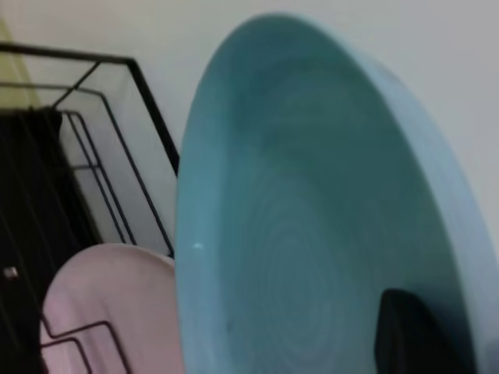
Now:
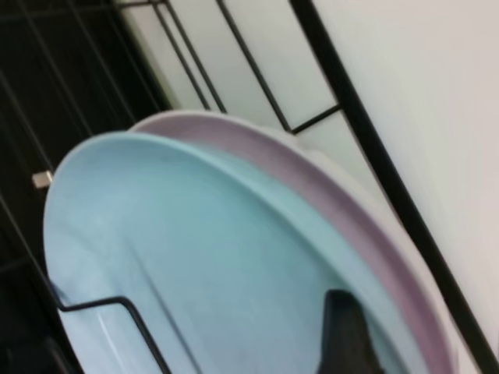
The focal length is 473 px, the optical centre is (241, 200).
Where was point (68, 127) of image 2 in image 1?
[23, 237]
